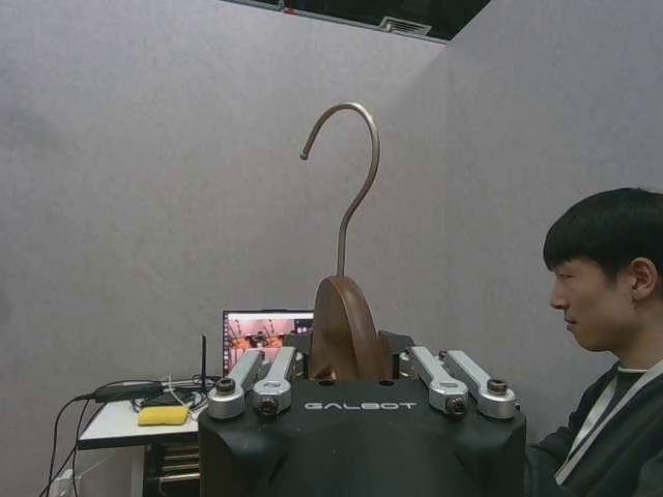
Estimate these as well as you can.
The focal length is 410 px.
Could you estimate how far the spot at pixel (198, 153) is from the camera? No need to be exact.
152cm
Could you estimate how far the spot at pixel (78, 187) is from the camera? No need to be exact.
141cm
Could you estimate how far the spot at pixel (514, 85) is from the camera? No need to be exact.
141cm
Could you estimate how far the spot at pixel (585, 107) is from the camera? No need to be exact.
114cm
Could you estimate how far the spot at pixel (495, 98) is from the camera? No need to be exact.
151cm
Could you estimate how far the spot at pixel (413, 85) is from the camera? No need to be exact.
179cm
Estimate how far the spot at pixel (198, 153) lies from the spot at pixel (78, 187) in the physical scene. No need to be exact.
43cm
